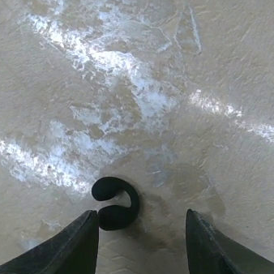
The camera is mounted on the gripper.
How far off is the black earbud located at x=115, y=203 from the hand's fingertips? 21 mm.
